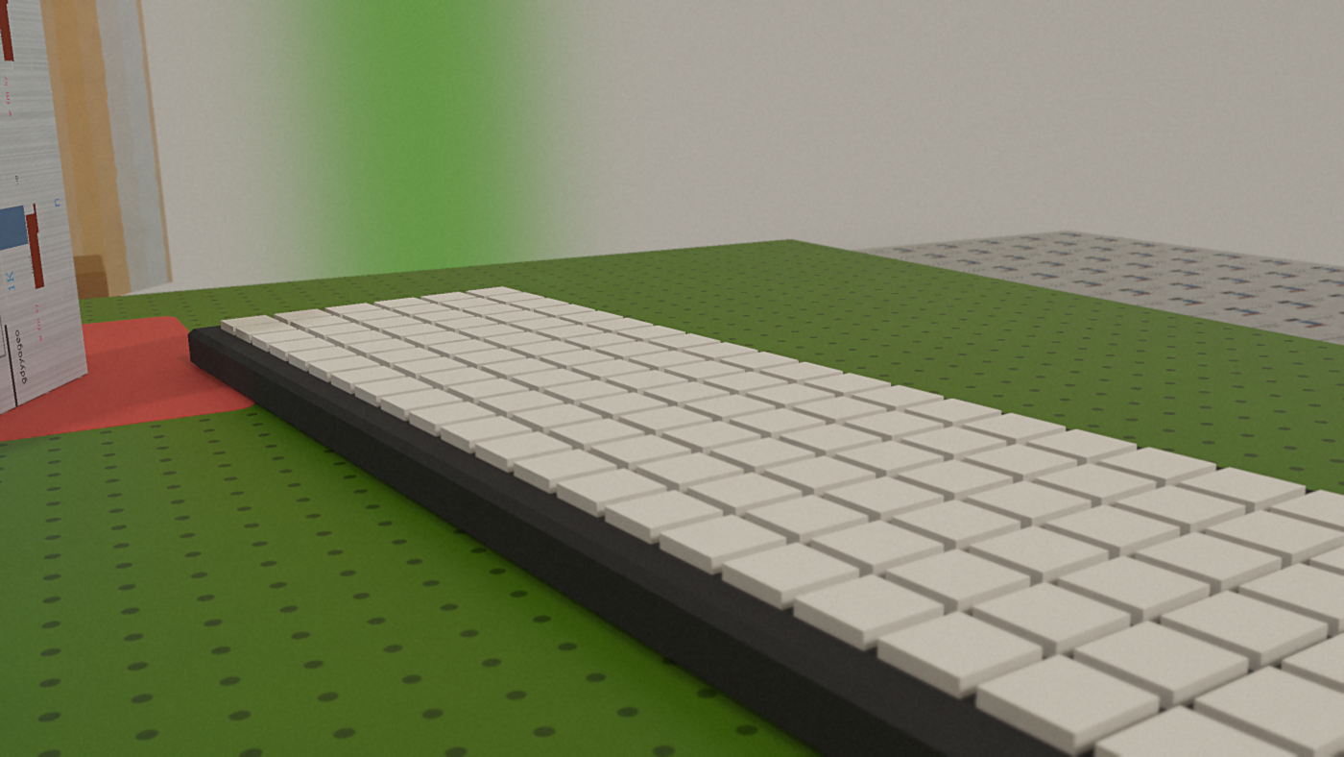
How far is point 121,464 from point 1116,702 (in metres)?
0.275

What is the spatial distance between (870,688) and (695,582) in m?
0.046

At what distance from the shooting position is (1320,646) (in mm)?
181

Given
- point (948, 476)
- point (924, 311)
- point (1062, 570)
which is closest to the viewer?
point (1062, 570)

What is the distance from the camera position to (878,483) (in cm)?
25.9

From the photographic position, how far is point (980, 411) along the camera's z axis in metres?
0.311

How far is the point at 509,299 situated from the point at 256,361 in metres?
0.112

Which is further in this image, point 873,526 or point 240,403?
point 240,403

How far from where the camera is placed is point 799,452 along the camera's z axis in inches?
11.07

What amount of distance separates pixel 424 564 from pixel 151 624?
53 millimetres

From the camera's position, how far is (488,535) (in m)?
0.274

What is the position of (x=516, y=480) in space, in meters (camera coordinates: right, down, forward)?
(-0.033, 0.022, 0.278)

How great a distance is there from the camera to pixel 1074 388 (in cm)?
40.4

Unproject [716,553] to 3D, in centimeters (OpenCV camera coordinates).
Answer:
(0.8, 3.0, 22.3)

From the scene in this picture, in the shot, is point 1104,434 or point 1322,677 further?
point 1104,434

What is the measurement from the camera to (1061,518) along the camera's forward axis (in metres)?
0.236

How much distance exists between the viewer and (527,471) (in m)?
0.276
